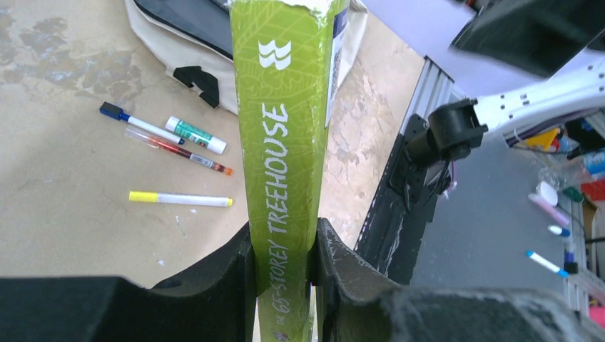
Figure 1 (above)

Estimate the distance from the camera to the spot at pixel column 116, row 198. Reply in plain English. About 358 mm from the camera.
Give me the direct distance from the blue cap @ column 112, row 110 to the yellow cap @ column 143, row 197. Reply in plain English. roughly 118 mm
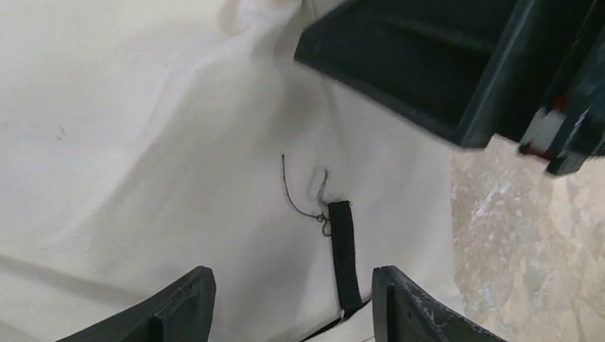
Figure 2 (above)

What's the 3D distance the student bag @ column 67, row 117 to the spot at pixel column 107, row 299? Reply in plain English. The distance is about 69 mm.
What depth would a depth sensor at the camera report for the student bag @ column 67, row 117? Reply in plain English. 167 mm.
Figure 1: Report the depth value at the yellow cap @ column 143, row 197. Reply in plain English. Looks like 364 mm.
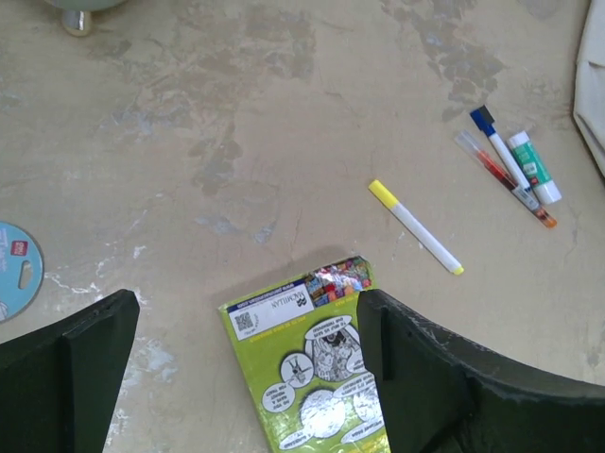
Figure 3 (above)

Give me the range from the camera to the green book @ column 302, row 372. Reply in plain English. Roughly 324 mm from the viewpoint.
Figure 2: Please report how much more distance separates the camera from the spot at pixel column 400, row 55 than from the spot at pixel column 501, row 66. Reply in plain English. About 32 mm further away.
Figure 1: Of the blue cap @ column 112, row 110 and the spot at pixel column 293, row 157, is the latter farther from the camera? Nope.
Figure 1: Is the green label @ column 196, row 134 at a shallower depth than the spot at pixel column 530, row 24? Nope.
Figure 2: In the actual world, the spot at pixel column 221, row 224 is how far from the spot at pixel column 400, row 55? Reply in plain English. Close to 98 mm.
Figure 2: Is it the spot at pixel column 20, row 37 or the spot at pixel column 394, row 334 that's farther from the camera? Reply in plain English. The spot at pixel column 20, row 37 is the farther one.
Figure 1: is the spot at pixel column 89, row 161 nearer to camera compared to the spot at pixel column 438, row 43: Yep.
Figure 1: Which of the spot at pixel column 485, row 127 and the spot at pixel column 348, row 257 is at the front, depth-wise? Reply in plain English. The spot at pixel column 348, row 257 is closer to the camera.
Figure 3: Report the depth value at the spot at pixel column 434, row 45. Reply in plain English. I'd estimate 461 mm.
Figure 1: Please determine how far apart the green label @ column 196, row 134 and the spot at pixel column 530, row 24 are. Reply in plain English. About 370 mm.
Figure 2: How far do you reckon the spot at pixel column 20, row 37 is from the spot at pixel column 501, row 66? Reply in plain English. approx 165 mm
